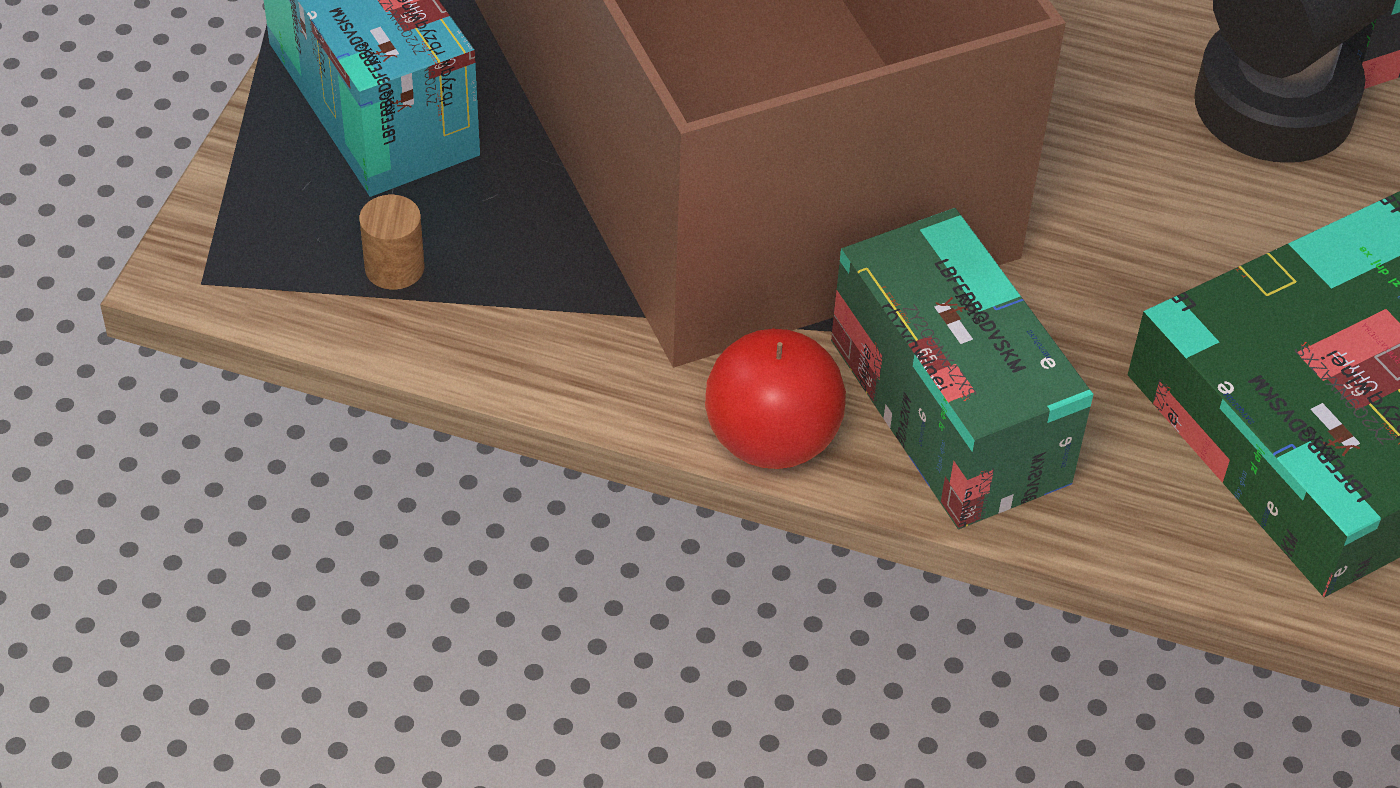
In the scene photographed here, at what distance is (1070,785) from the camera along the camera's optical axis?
6.996ft

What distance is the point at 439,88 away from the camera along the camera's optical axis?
1.366m

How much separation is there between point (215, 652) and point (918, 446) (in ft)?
3.459

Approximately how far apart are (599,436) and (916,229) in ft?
0.617

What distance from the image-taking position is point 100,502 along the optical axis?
228.0 cm

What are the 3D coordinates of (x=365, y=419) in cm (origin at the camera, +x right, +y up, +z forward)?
(-29.9, -2.3, 234.5)

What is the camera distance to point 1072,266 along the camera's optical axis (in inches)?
54.52

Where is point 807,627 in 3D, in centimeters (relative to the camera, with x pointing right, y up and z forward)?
(9.1, -19.8, 222.0)

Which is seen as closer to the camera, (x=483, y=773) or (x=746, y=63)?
(x=746, y=63)

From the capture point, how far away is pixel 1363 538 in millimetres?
1229

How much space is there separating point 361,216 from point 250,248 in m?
0.074

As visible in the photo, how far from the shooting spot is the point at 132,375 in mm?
2368

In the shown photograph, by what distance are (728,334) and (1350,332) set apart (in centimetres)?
30.9

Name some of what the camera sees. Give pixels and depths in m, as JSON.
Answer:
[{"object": "box", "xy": [382, 82], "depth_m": 1.342}]

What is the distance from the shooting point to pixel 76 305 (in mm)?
2417

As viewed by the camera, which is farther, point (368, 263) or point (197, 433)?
point (197, 433)

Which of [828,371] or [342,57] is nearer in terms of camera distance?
[828,371]

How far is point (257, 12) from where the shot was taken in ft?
8.746
